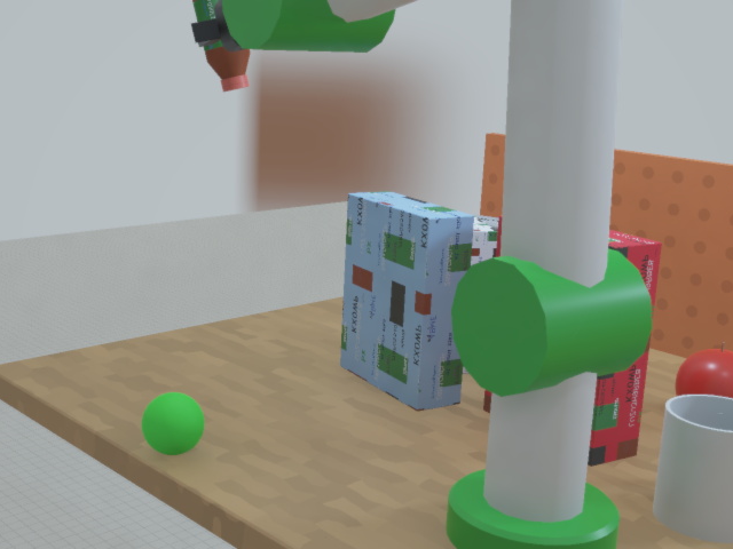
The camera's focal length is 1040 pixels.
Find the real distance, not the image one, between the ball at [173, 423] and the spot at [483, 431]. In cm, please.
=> 31.4 cm.
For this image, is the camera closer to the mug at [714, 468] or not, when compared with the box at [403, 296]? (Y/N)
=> Y.
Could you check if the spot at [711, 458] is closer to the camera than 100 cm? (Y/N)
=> Y.
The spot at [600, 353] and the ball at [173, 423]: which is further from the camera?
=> The ball at [173, 423].
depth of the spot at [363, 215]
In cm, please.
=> 113.9 cm.
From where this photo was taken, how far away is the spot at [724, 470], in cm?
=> 82.2 cm.
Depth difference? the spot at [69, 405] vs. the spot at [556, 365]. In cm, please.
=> 32.2 cm.
